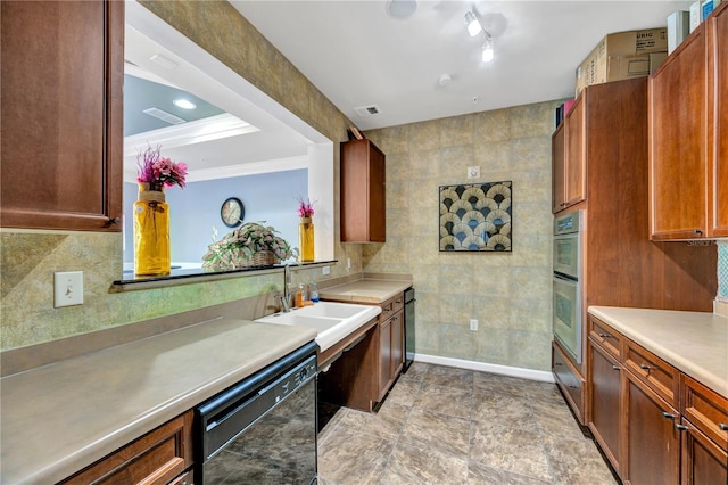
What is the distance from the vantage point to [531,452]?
188 centimetres

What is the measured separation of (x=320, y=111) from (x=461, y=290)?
2314mm

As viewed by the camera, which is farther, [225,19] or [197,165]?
[197,165]

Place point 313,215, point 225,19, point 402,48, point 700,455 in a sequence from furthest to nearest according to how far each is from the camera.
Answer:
point 313,215, point 402,48, point 225,19, point 700,455

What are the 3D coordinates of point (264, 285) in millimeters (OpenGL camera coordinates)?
(-667, -286, -1944)

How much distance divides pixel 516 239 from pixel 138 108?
13.5 ft

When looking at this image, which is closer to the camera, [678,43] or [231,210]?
[678,43]

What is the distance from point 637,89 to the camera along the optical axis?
6.00 ft

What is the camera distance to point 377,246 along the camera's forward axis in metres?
3.52

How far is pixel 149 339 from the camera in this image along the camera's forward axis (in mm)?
1243

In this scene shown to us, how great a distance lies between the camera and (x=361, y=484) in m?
1.63

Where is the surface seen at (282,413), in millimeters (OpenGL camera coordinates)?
(-329, -693, -1174)

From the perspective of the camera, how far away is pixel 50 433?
64 centimetres

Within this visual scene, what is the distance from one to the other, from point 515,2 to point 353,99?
1.48 meters

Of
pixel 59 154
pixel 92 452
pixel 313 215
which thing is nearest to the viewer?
pixel 92 452

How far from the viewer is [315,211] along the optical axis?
2941 mm

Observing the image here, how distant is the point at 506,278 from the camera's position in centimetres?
300

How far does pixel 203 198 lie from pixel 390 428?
194 inches

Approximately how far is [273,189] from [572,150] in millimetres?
4051

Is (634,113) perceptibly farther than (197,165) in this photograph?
No

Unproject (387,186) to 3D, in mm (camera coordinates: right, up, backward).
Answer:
(278, 672, -3463)

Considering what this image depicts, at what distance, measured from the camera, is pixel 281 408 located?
1.17m

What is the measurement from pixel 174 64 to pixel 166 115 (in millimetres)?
1857
